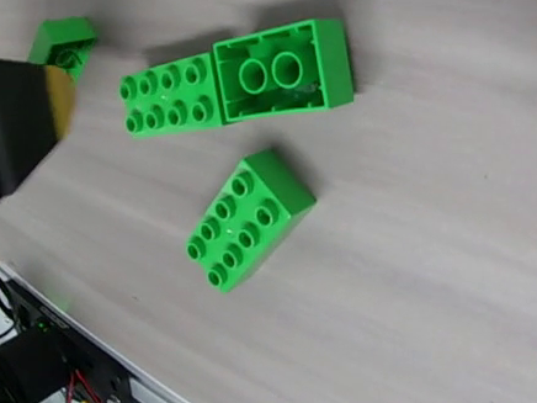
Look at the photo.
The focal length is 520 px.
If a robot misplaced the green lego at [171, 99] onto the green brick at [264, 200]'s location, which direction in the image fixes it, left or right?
Left
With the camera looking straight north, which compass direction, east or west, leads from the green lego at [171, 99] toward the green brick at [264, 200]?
East
